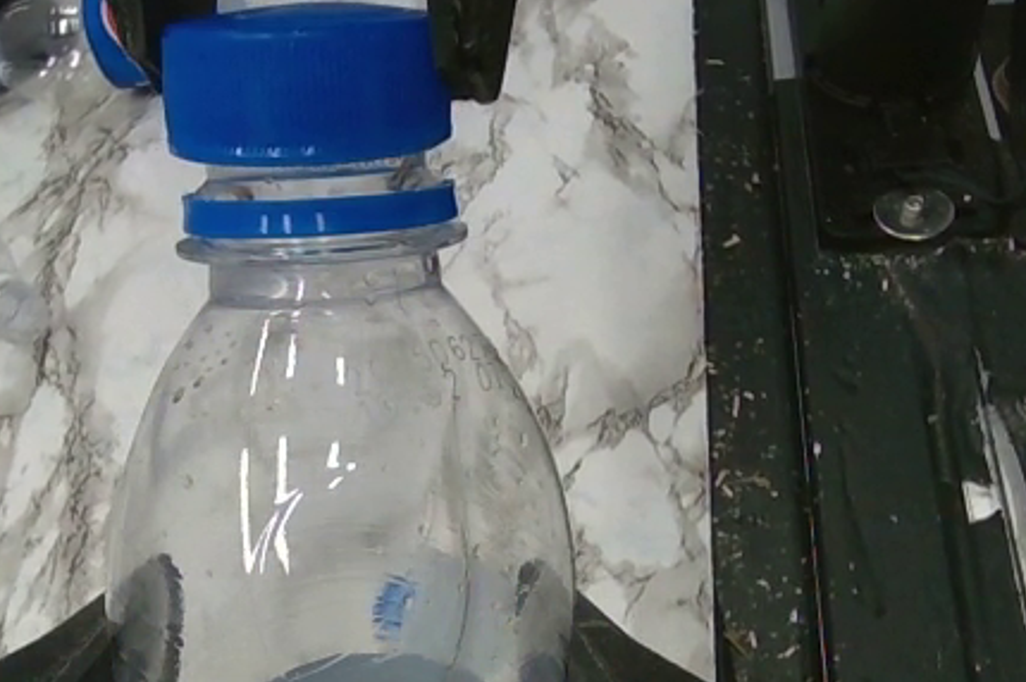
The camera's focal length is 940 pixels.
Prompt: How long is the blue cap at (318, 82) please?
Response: 3 centimetres

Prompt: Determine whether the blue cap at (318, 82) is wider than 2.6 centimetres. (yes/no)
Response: No

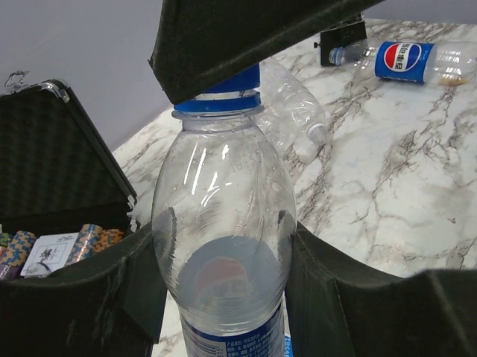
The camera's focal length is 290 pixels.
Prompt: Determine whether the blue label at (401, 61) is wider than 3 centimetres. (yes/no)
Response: Yes

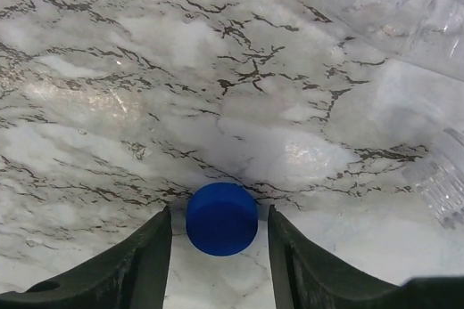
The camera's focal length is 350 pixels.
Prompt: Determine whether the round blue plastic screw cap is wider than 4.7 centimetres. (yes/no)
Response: No

